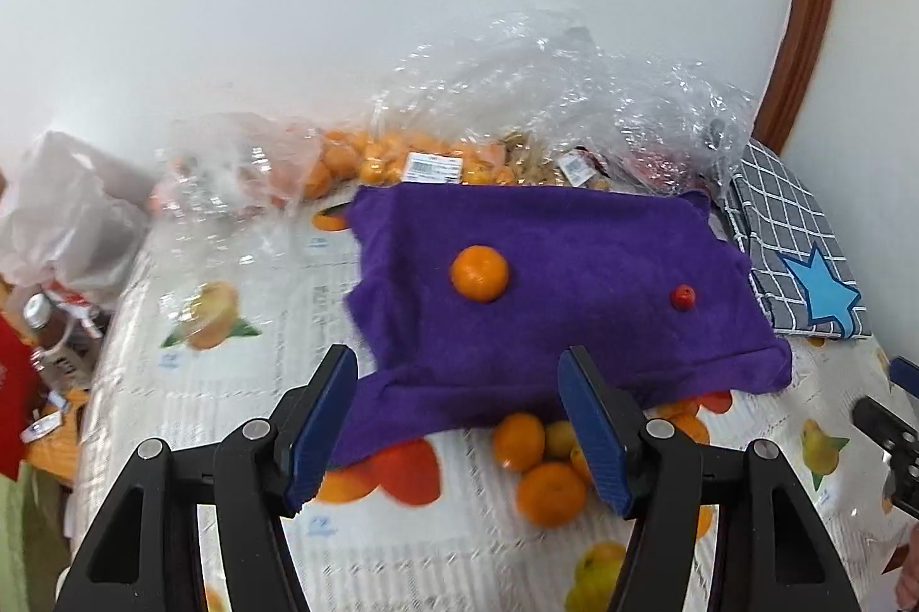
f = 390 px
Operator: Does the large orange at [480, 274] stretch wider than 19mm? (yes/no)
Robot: yes
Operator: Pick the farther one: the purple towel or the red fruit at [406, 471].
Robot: purple towel
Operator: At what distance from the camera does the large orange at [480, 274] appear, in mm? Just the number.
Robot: 283
